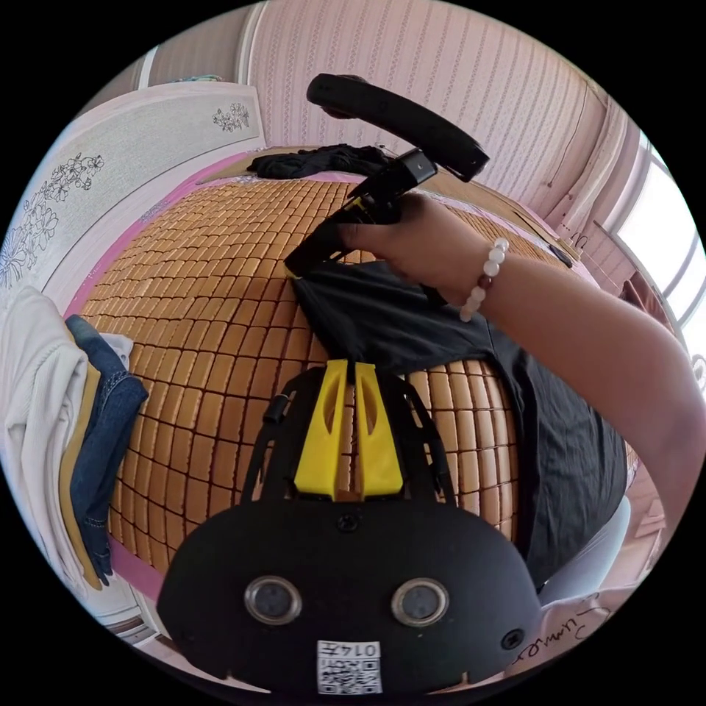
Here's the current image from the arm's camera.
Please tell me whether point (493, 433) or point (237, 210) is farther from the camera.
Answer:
Point (237, 210)
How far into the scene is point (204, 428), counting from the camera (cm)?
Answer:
17.7 cm
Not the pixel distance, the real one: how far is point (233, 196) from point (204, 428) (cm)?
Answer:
69.5 cm
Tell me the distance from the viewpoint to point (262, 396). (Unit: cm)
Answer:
20.3 cm
